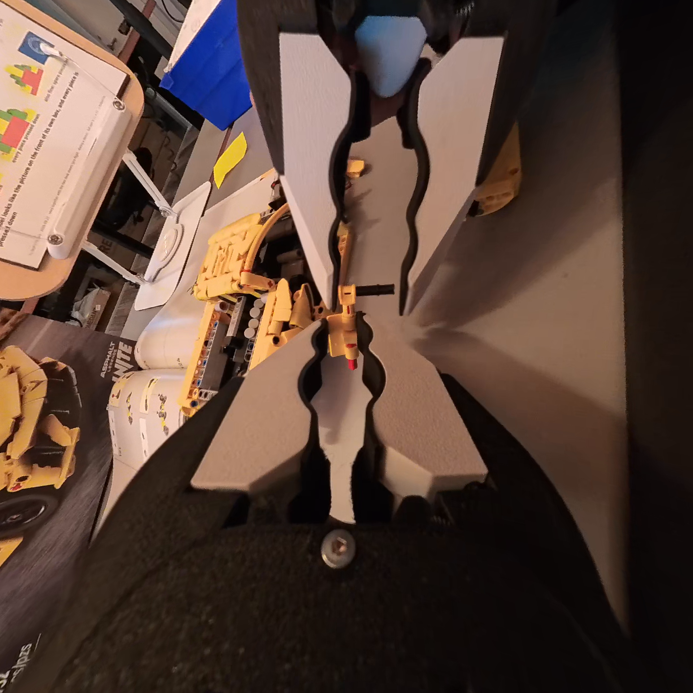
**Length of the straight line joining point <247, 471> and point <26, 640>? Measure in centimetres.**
Roughly 47.3 centimeters.

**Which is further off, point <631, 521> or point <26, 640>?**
Point <26, 640> is further.

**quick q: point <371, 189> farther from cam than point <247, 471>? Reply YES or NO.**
YES

